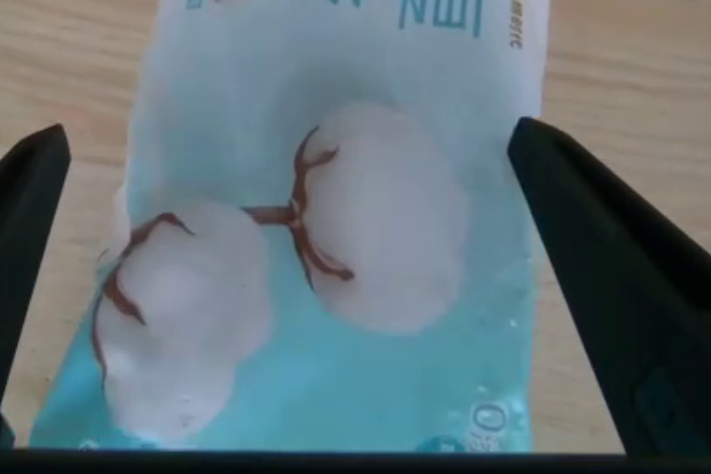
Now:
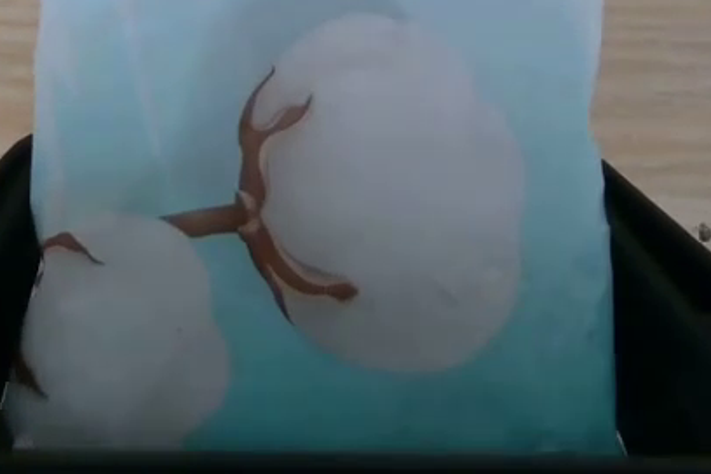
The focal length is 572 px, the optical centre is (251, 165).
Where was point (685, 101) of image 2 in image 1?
[626, 177]
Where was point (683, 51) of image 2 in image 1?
[626, 139]
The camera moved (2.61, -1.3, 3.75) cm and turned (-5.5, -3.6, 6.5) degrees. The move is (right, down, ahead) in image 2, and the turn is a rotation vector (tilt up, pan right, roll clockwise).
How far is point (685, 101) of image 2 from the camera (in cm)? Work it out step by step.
Same point in image 1: (626, 177)
Lens distortion: small
With the camera's turn undone = (626, 177) rotated by (5.5, 3.6, -6.5) degrees = (678, 74)
Disparity in y = 74 − 101 = -27 px
Pixels from centre = 74 − 165 = -91 px
Depth = (focal length × move down − pixels from centre × move ahead) ÷ disparity = (572 × (-1.3) − (-91) × 3.75) ÷ (-27) = (-743.6 − (-341.25)) ÷ (-27) = -402.35 ÷ (-27) = 14.9 cm
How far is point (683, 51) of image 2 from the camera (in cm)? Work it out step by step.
Same point in image 1: (626, 139)
Lens distortion: small
With the camera's turn undone = (626, 139) rotated by (5.5, 3.6, -6.5) degrees = (676, 34)
Disparity in y = 34 − 51 = -17 px
Pixels from centre = 34 − 165 = -131 px
Depth = (focal length × move down − pixels from centre × move ahead) ÷ disparity = (572 × (-1.3) − (-131) × 3.75) ÷ (-17) = (-743.6 − (-491.25)) ÷ (-17) = -252.35 ÷ (-17) = 14.8 cm
